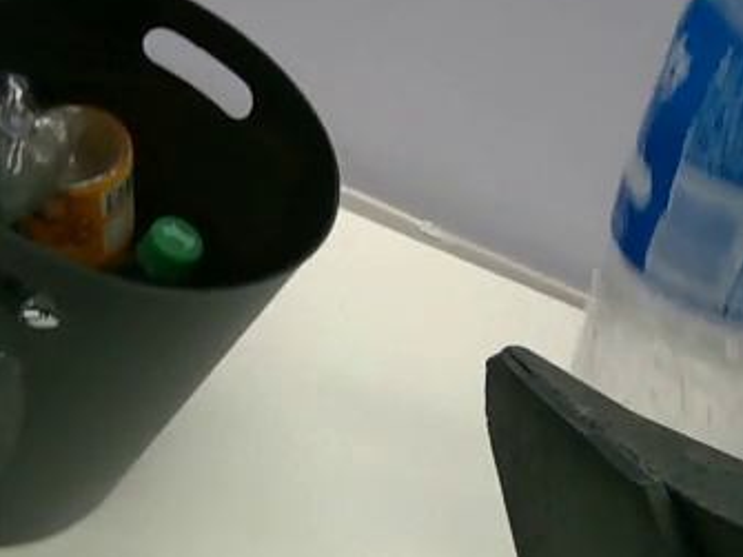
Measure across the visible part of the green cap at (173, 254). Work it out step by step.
Physical size ~ 2.9 cm
Edge pixels: (149, 230), (190, 271)
Size in the image = sqrt((190 - 149)**2 + (271 - 230)**2) = 58 px
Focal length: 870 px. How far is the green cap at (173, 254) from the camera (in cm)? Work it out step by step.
Distance from the camera = focal length * physical size / size in the image = 870 * 2.9 / 58 = 43.5 cm
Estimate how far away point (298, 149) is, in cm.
41.3
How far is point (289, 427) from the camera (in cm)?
61.1
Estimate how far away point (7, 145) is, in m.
0.363
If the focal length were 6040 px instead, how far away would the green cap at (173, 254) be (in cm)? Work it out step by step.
Distance from the camera = focal length * physical size / size in the image = 6040 * 2.9 / 58 = 302.0 cm
